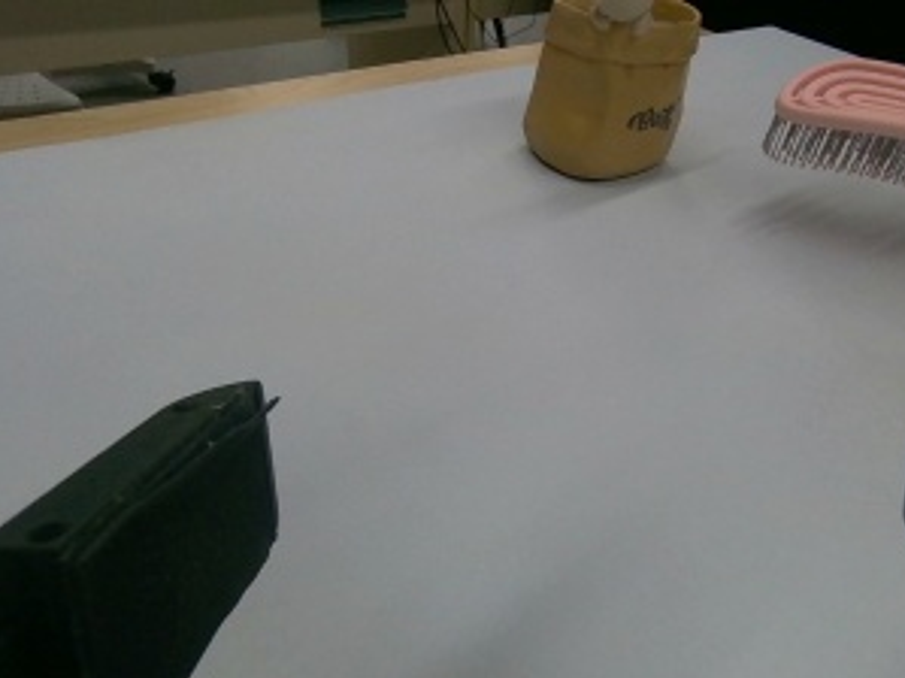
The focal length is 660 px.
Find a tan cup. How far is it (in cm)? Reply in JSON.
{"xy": [612, 83], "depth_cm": 31.2}
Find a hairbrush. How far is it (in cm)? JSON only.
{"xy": [894, 128], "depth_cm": 28.0}
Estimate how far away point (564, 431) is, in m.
0.209
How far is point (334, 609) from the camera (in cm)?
15.7
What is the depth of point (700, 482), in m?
0.199
